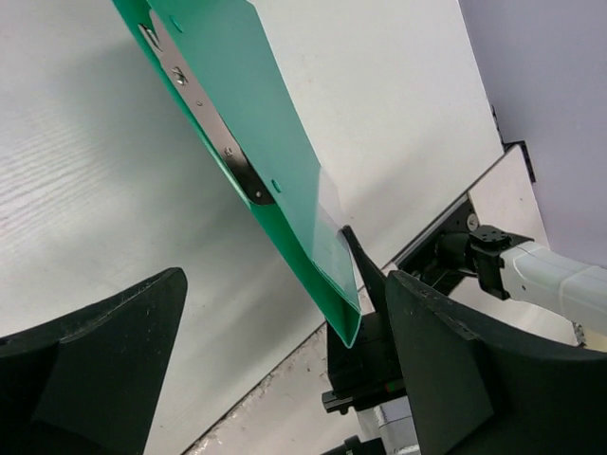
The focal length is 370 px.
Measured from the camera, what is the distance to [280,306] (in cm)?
45.6

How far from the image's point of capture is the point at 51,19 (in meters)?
0.322

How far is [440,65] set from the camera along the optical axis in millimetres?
584

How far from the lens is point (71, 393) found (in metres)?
0.076

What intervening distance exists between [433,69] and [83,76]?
1.597 ft

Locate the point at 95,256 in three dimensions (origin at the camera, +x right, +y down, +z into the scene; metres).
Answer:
(-0.194, 0.022, 0.349)

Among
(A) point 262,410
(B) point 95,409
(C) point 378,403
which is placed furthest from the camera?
(A) point 262,410

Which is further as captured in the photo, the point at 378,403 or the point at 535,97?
the point at 535,97

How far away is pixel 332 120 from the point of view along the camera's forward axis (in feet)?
1.582

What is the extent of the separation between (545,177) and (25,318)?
842 mm

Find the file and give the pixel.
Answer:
(256, 142)

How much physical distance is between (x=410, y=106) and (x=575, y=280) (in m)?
0.319

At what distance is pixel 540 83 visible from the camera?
0.629 m

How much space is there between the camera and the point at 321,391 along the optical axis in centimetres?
49.4

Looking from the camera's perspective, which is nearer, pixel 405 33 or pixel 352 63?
pixel 352 63

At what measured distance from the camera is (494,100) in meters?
0.698

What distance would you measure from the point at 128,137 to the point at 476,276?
0.497 meters

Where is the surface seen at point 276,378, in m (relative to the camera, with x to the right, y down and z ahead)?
(-0.029, 0.180, 0.458)
